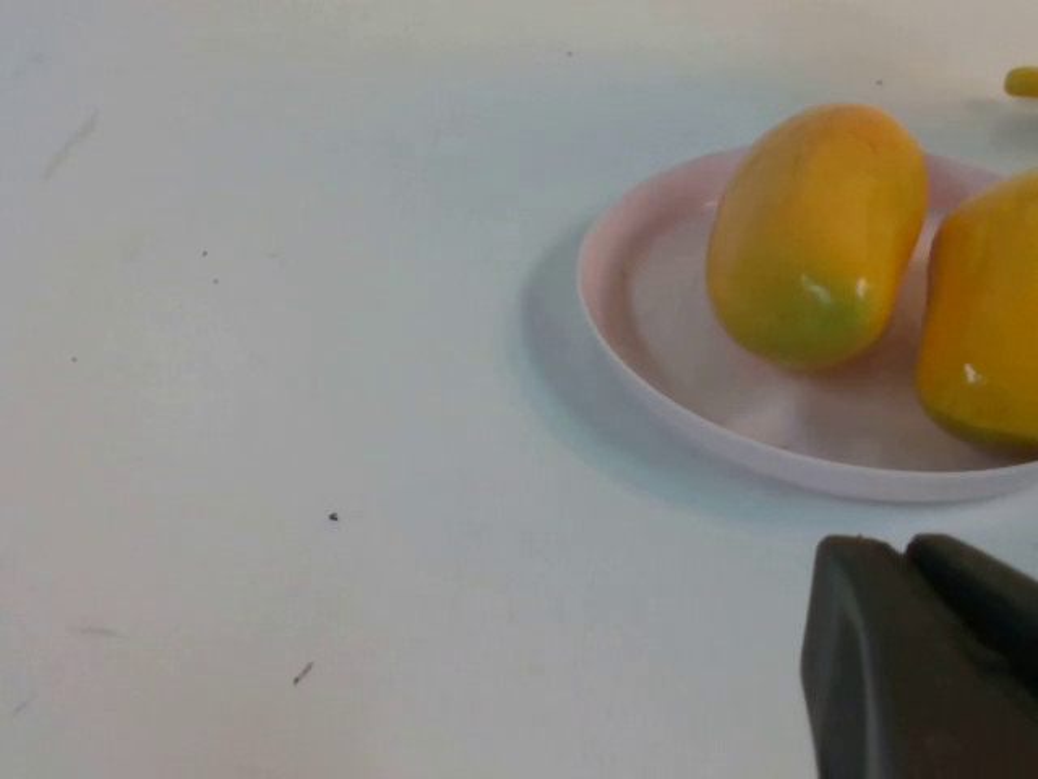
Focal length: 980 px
[request] What's the camera depth reading for the pink plate? (in m)
[reply] ~0.306 metres
[request] is the mango at pixel (823, 202) thinner than 0.04 metres across
(Y/N)
[reply] N
[request] Work out how far the mango at pixel (823, 202) is from the pink plate at pixel (849, 430). (in m)
[reply] ~0.071 metres
